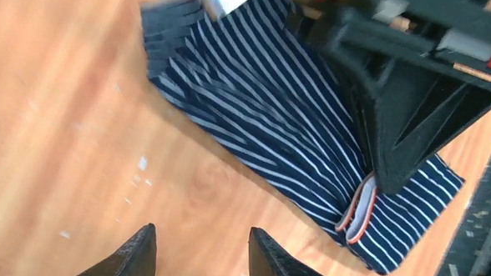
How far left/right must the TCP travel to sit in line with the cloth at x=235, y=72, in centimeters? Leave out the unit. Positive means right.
1.9

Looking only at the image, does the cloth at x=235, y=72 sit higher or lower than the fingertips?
higher

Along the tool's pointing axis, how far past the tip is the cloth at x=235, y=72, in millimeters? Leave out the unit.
122

